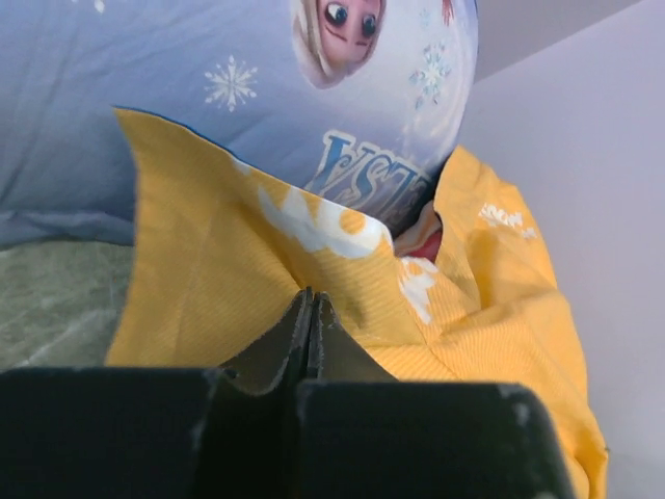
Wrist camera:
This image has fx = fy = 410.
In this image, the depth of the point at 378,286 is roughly 15 cm.
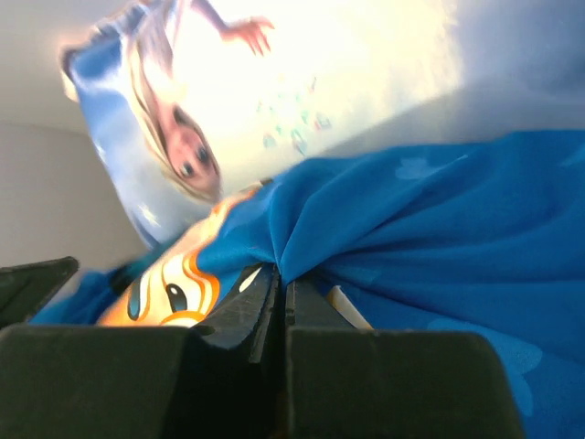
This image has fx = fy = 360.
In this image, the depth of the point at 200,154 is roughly 34 cm.
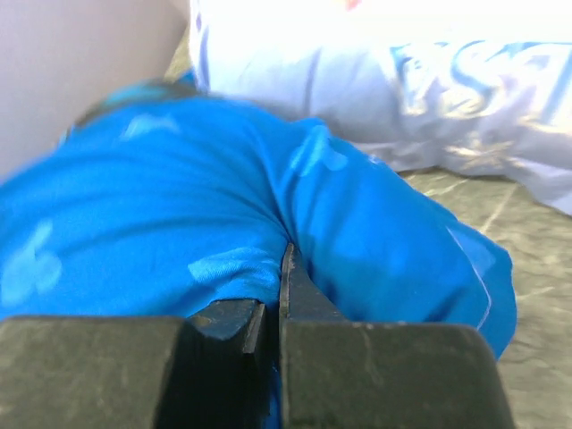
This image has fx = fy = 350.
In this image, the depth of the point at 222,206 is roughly 15 cm.
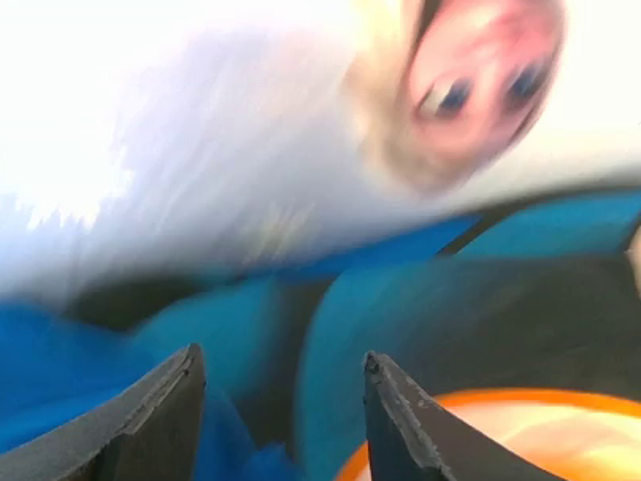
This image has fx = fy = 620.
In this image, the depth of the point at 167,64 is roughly 22 cm.
